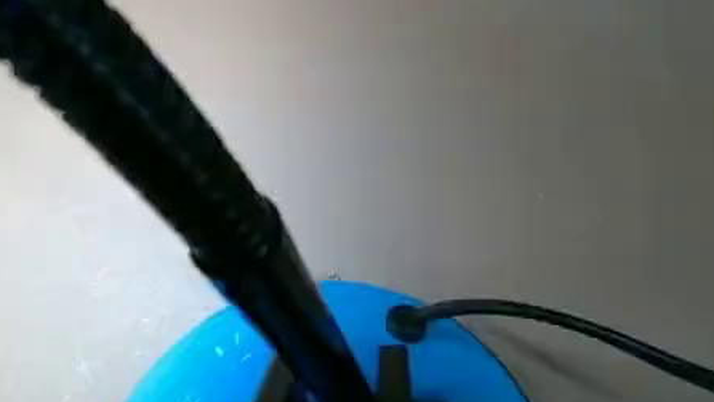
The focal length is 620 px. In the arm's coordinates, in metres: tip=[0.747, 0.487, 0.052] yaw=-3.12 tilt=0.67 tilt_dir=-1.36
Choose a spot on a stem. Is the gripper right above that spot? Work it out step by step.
Stem: at (130, 112)
Spot straight below the gripper: (347, 372)
Error right in the image ≈ 0.003 m
Error up in the image ≈ -0.001 m
Image right, in the arm's axes = (cos(yaw), sin(yaw)) = (cos(-3.12), sin(-3.12)) = (-1.000, -0.022)
Image up, in the arm's axes = (-sin(yaw), cos(yaw)) = (0.022, -1.000)
Move = error right × image right + error up × image up = 0.003 × (-1.000, -0.022) + (-0.001) × (0.022, -1.000) = (-0.003, 0.001) m
New position = tip + move = (0.747, 0.487) + (-0.003, 0.001) = (0.744, 0.488) m
Length of the move = √((-0.003)² + 0.001²) = 0.003 m
Lined up (within 0.02 m)? 0.003 < 0.02, so yes
